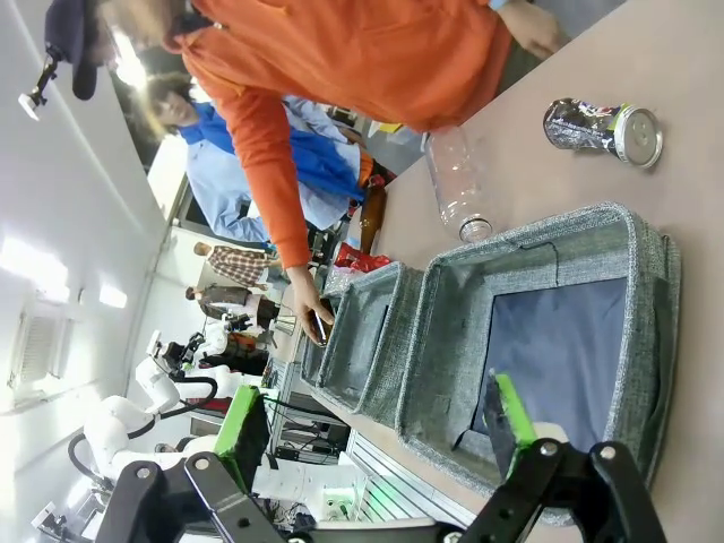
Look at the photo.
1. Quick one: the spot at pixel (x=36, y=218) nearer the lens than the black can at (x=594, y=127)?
No
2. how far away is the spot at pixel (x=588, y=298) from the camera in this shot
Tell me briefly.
Depth: 0.34 metres.
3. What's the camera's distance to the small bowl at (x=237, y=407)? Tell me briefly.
I can't find the small bowl in this picture.
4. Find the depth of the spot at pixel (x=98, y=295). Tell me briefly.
That's 3.45 metres.
